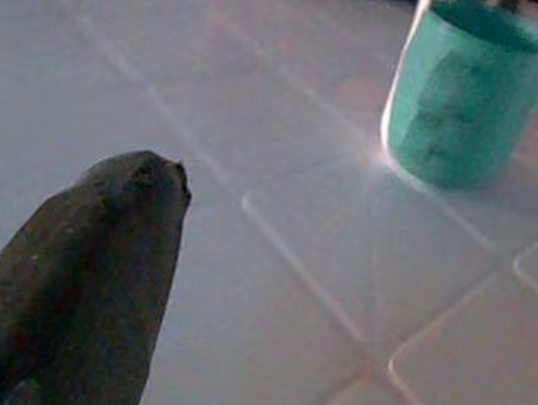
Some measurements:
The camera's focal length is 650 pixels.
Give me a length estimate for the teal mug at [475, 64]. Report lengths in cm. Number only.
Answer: 11.1
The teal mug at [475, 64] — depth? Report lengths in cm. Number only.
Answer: 32.2
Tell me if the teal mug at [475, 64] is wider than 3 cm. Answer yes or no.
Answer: yes
